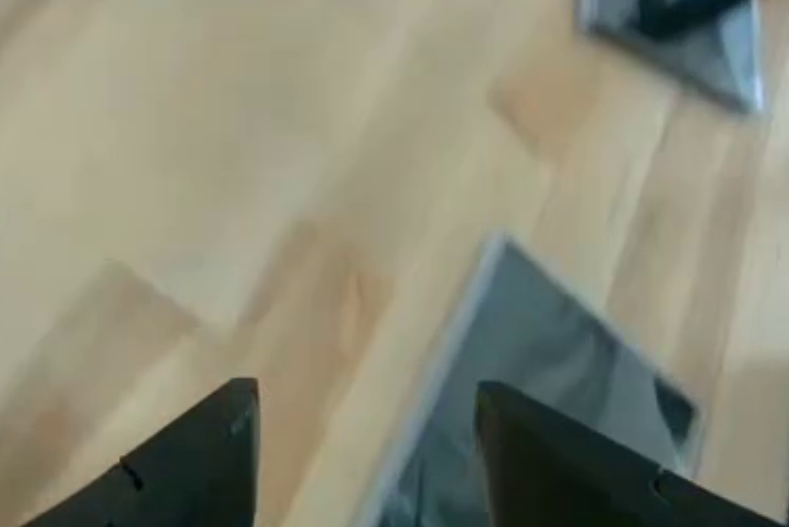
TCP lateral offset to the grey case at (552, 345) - 0.09m right
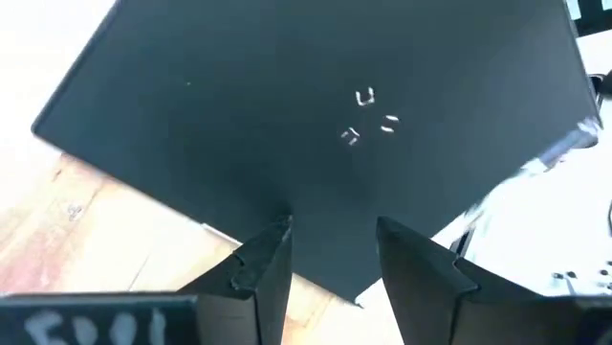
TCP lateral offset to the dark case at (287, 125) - 0.02m left
